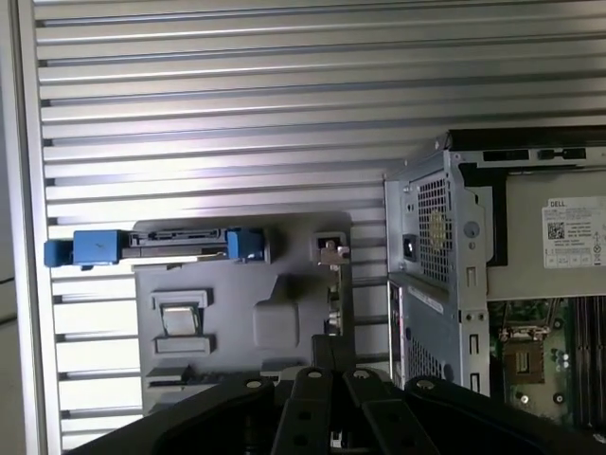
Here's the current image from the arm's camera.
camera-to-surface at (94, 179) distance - 0.376 meters.
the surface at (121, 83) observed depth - 0.375 meters.
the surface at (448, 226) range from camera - 0.252 meters.
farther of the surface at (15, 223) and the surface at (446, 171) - The surface at (15, 223).
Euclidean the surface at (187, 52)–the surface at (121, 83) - 0.074 meters.
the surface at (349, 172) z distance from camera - 0.377 meters.
